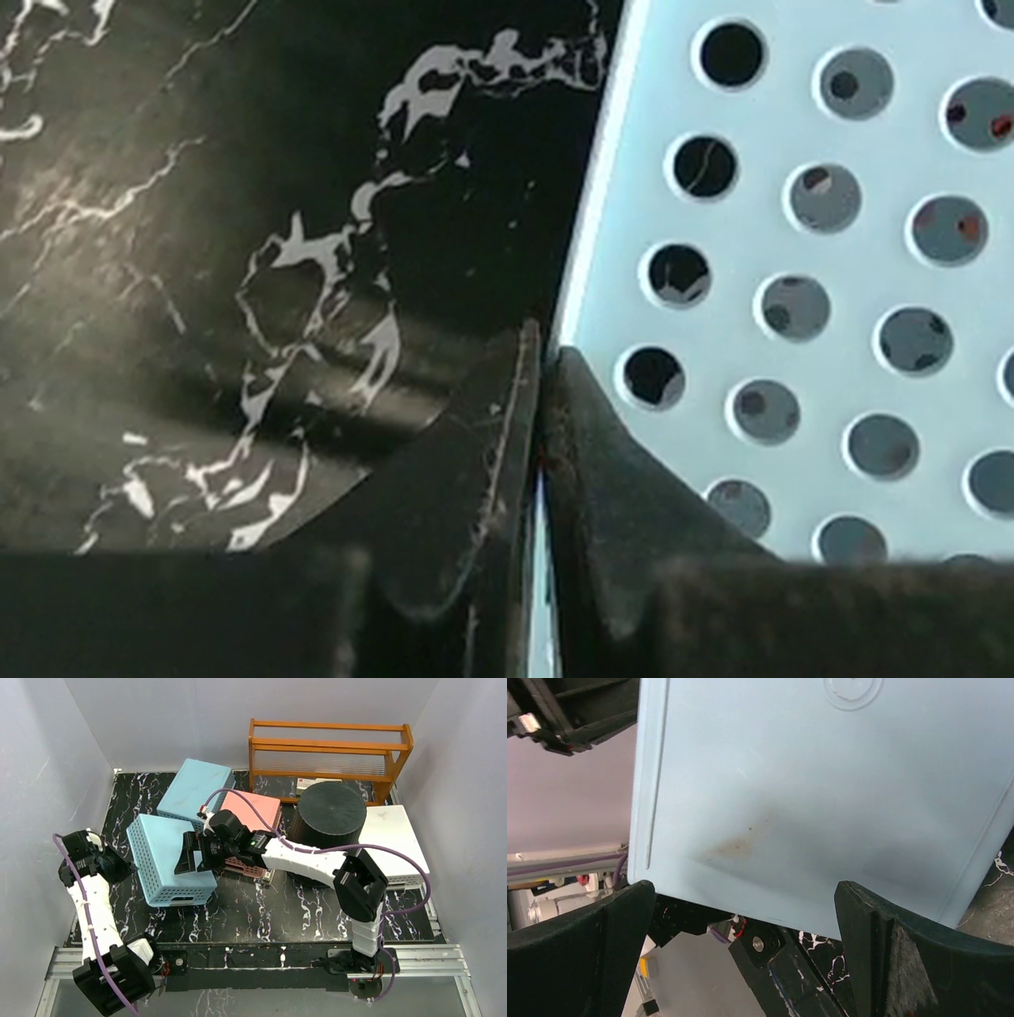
The lateral offset of the basket at (995, 72) from the gripper fingertips is 5 centimetres right.
The basket at (995, 72) lies at roughly 13 centimetres from the camera.
